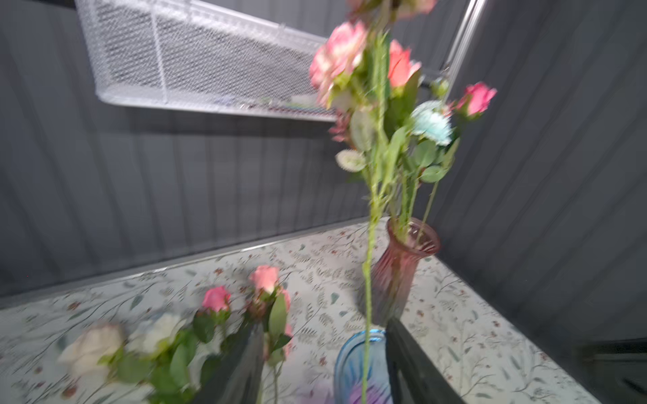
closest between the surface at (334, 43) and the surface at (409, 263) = surface at (334, 43)
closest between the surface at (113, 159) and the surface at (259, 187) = surface at (113, 159)
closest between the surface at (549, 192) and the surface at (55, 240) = surface at (55, 240)
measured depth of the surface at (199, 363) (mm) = 378
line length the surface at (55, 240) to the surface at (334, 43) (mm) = 580
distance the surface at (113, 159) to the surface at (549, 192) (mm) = 904
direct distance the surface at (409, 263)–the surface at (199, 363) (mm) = 394
